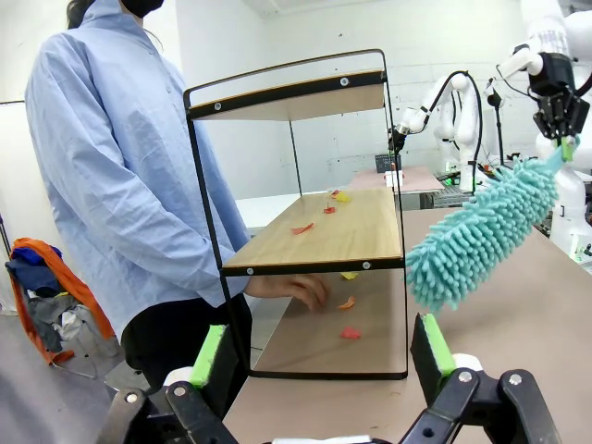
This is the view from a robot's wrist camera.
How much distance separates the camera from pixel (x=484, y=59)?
approx. 9.4 feet

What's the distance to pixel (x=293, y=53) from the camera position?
approx. 10.6 feet

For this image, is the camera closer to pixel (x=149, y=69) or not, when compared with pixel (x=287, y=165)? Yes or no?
yes

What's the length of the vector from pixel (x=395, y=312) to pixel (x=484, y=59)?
approx. 11.6 feet

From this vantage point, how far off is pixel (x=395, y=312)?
approx. 1.7 feet

